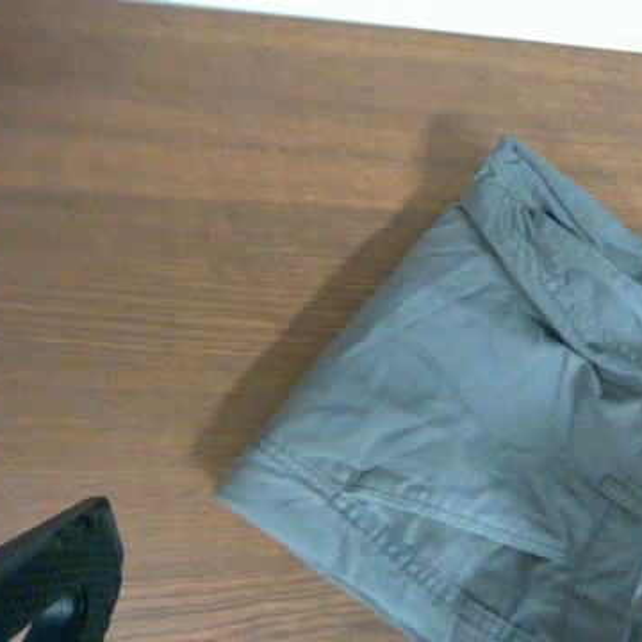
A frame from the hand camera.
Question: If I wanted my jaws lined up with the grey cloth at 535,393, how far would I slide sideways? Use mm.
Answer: Roughly 81 millimeters right.

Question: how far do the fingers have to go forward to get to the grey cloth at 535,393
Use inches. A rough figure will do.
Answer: About 9 inches, forward only.

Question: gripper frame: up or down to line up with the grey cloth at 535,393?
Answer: The gripper should go down.

